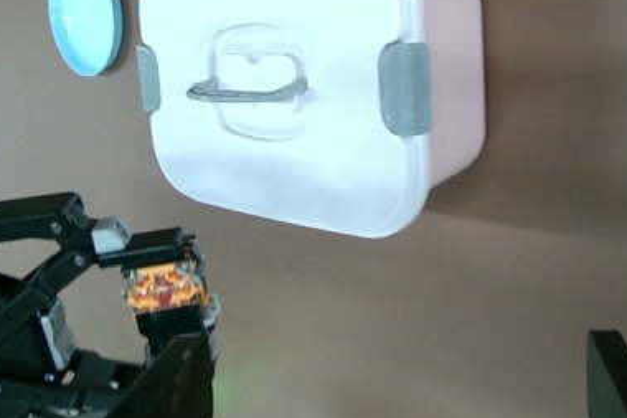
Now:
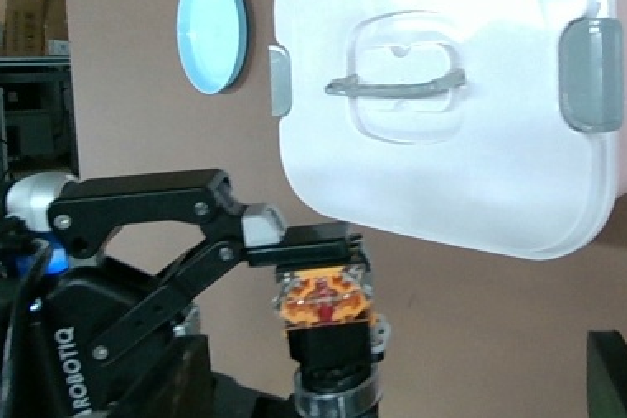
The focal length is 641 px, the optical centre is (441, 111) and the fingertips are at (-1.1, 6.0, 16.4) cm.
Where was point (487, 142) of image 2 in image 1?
[327, 141]
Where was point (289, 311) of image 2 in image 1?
[135, 299]
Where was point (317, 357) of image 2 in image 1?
[160, 333]
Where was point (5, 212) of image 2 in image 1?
out of view
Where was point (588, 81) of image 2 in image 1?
[401, 95]
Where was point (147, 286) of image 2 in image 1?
[16, 289]
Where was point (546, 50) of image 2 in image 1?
[370, 66]
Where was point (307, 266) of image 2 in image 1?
[147, 265]
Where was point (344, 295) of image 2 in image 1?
[178, 284]
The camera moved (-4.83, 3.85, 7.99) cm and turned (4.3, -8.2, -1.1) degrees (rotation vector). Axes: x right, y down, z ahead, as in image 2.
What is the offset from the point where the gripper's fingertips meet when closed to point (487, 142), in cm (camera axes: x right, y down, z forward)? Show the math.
In image 1: (327, 141)
Lens distortion: small
Without the rotation = (327, 141) rotated by (-4.3, 8.2, 1.1) degrees = (419, 187)
Parallax in x = 419 - 487 = -68 px
Pixels from centre = 419 - 441 = -22 px
Depth = (focal length * move right - pixels from centre * move ahead) / parallax = (641 * (-4.83) - (-22) * 7.99) / (-68) = (-3096.03 - (-175.78)) / (-68) = -2920.25 / (-68) = 42.9 cm
Right of the camera = (x - centre x) * depth / focal length = (487 - 441) * 42.9 / 641 = 3.1 cm
Down from the camera = (y - centre y) * depth / focal length = (142 - 111) * 42.9 / 641 = 2.1 cm
Offset = (right, down, depth) - fingertips = (3.1, 2.1, 42.9) - (-1.1, 6.0, 16.4) = (4.2, -3.9, 26.5) cm
Between the fingers? no
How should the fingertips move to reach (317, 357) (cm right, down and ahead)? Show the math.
In image 1: (160, 333)
Lens distortion: small
Without the rotation = (160, 333) rotated by (-4.3, 8.2, 1.1) degrees = (253, 371)
Parallax in x = 253 - 317 = -64 px
Pixels from centre = 253 - 441 = -188 px
Depth = (focal length * move right - pixels from centre * move ahead) / parallax = (641 * (-4.83) - (-188) * 7.99) / (-64) = (-3096.03 - (-1502.12)) / (-64) = -1593.91 / (-64) = 24.9 cm
Right of the camera = (x - centre x) * depth / focal length = (317 - 441) * 24.9 / 641 = -4.8 cm
Down from the camera = (y - centre y) * depth / focal length = (357 - 111) * 24.9 / 641 = 9.6 cm
Offset = (right, down, depth) - fingertips = (-4.8, 9.6, 24.9) - (-1.1, 6.0, 16.4) = (-3.7, 3.6, 8.5) cm
Between the fingers? no
